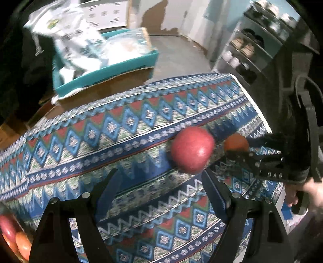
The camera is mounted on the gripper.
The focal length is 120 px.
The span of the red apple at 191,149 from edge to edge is sixty-nine millimetres.
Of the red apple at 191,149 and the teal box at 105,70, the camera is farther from the teal box.
